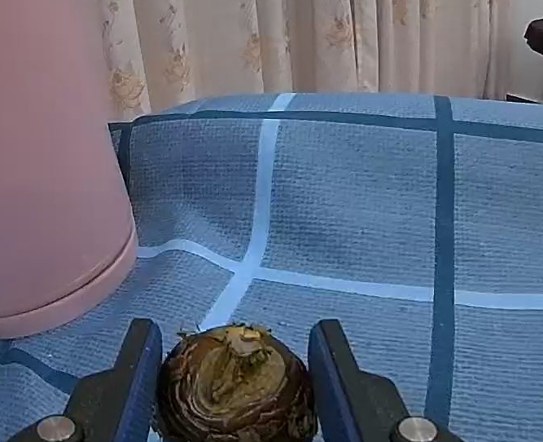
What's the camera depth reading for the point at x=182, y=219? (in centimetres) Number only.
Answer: 30.3
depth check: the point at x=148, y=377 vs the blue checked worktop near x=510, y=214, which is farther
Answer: blue checked worktop near x=510, y=214
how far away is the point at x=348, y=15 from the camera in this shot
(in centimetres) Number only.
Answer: 122.5
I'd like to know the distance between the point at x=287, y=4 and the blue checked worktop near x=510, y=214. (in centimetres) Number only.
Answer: 108.8
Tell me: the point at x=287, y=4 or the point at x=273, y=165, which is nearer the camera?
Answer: point at x=273, y=165
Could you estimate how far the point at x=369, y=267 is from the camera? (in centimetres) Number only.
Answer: 25.8
